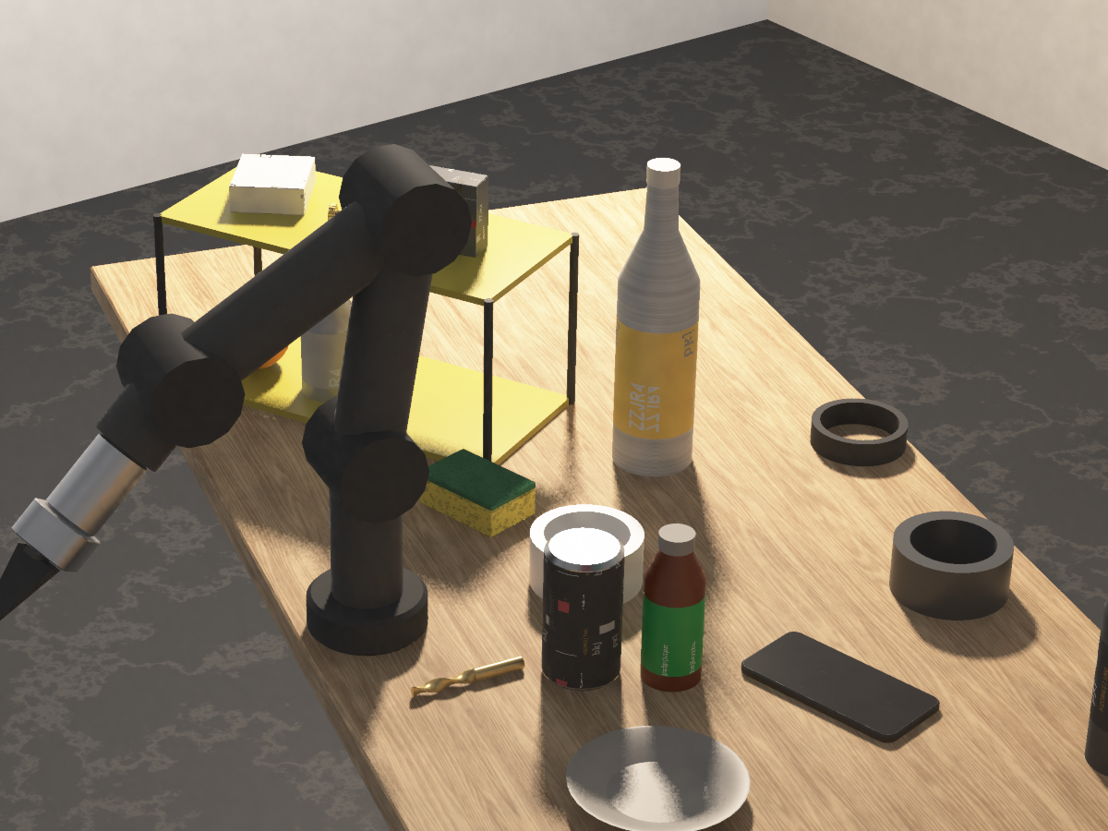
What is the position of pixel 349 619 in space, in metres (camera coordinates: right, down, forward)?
(-0.171, 0.170, 2.360)

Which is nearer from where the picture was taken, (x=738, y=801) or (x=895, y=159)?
(x=738, y=801)

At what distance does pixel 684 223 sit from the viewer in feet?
10.35

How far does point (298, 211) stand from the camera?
2.71 meters

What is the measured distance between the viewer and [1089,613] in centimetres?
394.3

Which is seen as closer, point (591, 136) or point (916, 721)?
point (916, 721)

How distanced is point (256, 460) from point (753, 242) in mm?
2448

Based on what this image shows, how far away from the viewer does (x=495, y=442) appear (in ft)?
8.82

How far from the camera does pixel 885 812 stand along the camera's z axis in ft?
7.20

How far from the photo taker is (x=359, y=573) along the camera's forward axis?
2.36 metres

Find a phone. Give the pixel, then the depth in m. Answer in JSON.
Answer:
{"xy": [840, 686], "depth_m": 2.333}

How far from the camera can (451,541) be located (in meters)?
2.54

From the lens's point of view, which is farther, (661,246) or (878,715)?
(661,246)

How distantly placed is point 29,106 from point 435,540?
263.5 centimetres

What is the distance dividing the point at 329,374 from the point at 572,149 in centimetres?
267.2

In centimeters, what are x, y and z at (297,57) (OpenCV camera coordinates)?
(-47.8, -66.7, 527.7)

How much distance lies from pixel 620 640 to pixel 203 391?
403mm

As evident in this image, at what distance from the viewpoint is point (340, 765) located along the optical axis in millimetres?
3591
